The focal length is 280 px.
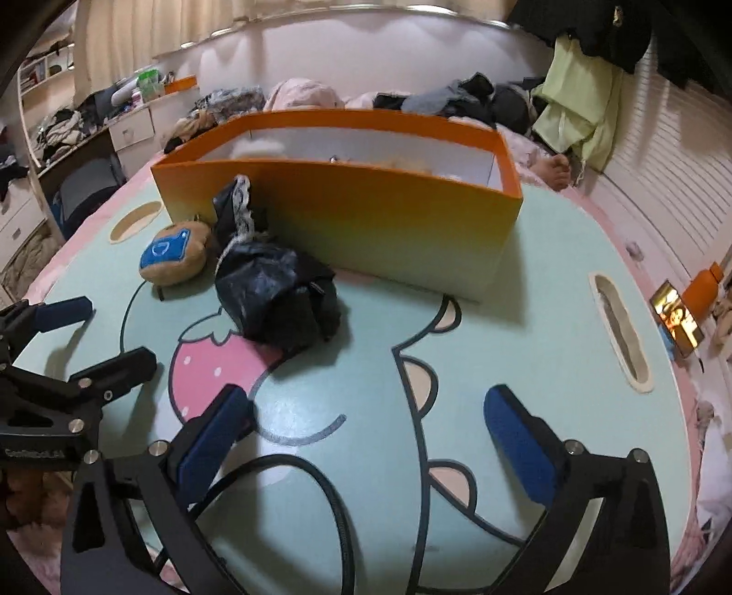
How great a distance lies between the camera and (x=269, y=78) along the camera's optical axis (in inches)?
39.40

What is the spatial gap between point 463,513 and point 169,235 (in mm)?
208

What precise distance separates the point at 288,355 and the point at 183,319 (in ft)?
0.238

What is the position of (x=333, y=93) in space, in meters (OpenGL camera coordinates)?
(-0.078, 0.548, -0.565)

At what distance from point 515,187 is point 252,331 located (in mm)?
130

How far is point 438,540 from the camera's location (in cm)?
7.3

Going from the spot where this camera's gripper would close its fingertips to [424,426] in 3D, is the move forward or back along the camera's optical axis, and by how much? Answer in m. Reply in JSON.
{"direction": "back", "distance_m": 0.025}

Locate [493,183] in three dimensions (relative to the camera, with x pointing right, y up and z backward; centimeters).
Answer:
(9.3, 8.8, -17.3)

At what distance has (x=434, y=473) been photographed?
0.299 feet

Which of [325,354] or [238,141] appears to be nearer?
[325,354]

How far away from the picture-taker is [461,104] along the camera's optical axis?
28.94 inches

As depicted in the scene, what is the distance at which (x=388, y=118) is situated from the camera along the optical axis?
0.615ft

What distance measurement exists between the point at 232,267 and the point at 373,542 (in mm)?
122

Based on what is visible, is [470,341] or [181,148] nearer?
[470,341]

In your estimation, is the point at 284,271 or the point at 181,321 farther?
the point at 181,321

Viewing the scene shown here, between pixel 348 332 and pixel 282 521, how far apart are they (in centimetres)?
9.0

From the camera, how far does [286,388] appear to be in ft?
0.376

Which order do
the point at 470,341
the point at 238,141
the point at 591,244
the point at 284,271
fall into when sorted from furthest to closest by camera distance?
the point at 238,141
the point at 591,244
the point at 470,341
the point at 284,271

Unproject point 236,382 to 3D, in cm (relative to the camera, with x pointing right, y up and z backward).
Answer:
(-5.8, -3.4, -11.5)

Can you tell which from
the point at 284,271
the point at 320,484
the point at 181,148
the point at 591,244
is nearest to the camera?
the point at 320,484

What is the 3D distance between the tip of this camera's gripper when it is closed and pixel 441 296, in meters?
0.061

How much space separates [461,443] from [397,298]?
0.080 meters

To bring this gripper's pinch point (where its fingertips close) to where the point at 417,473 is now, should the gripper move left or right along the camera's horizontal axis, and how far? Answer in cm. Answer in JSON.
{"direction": "right", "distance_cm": 1.9}

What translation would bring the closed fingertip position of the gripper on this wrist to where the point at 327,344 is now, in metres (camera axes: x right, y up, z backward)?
(-0.018, 0.019, 0.000)

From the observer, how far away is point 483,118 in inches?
29.74

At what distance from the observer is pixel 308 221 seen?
5.26 inches

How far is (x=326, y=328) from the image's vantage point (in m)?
0.119
